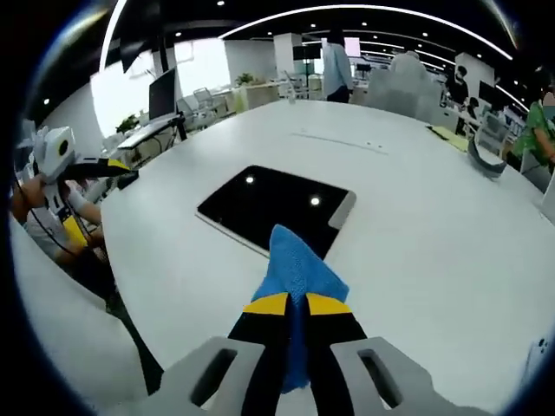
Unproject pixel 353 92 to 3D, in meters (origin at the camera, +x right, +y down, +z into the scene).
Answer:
(0.992, -1.785, 2.178)

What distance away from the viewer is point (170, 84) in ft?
1.81

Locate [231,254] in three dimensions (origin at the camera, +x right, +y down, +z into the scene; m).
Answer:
(-0.075, 0.058, 0.236)

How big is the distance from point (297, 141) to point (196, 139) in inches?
17.37

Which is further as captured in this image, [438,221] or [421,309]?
[438,221]

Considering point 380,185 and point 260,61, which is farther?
point 260,61

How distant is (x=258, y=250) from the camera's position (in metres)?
0.23

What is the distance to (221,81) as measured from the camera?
3935mm

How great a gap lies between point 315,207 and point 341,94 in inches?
95.64

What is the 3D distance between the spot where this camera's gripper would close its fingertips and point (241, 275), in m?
0.11

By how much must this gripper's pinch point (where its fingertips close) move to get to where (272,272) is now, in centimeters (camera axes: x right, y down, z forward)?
(-2.2, -1.0, 0.2)

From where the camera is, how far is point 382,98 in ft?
2.71

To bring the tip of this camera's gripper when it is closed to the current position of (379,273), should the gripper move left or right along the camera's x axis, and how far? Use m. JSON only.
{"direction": "right", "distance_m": 0.102}

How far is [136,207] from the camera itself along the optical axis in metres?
0.35

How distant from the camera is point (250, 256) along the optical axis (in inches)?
9.10

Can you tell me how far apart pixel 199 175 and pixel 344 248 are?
36.8 centimetres

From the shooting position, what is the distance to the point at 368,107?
0.84 meters

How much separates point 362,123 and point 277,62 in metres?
6.16

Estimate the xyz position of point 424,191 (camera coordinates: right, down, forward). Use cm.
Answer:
(28.1, -4.2, 29.6)

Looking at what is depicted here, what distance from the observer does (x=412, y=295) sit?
163mm

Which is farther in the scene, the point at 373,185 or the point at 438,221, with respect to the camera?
the point at 373,185

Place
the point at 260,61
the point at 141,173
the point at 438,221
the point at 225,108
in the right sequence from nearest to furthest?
the point at 438,221
the point at 141,173
the point at 225,108
the point at 260,61

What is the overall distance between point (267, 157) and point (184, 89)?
15.930 ft

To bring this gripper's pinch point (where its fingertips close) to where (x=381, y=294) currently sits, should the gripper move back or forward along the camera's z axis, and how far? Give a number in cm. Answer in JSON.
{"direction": "forward", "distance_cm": 4.6}

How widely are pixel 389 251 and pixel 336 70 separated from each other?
2.50 metres

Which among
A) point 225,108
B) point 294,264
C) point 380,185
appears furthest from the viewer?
point 225,108

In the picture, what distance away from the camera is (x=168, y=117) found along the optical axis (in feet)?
2.06
